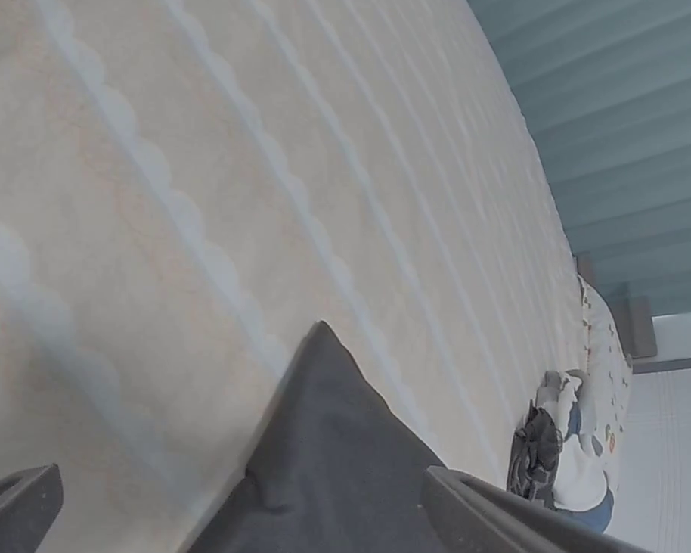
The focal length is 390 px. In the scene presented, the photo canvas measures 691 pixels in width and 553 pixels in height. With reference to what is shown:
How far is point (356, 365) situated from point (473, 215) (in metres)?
0.324

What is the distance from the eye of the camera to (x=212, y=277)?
0.175m

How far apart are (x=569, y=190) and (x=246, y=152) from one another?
5.333ft

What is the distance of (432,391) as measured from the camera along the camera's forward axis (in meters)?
0.330

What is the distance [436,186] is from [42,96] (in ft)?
1.192

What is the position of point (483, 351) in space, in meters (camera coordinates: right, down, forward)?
(0.157, 0.082, 0.441)

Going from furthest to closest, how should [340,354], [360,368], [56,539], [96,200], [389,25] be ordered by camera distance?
[389,25], [360,368], [340,354], [96,200], [56,539]

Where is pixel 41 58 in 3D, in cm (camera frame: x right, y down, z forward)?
(-12.2, -9.6, 12.0)

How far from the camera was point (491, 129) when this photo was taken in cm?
70.3

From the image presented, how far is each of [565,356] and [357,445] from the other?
840 mm

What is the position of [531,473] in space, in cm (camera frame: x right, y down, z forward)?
(25.2, 24.8, 47.3)

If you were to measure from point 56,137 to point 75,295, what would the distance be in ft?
0.217

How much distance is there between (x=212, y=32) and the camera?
20.3cm

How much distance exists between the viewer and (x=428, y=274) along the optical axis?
0.355 metres

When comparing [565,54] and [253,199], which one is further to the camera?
[565,54]

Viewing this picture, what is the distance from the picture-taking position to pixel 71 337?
0.118 m

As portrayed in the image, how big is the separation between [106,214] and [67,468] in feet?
0.331

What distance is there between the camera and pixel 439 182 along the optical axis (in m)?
0.420

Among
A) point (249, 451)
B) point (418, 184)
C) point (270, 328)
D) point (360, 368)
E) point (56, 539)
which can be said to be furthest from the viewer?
point (418, 184)

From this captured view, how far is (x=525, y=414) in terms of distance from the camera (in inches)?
22.29

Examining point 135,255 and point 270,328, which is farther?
point 270,328

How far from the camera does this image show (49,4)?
0.406ft

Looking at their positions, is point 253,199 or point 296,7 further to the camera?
point 296,7
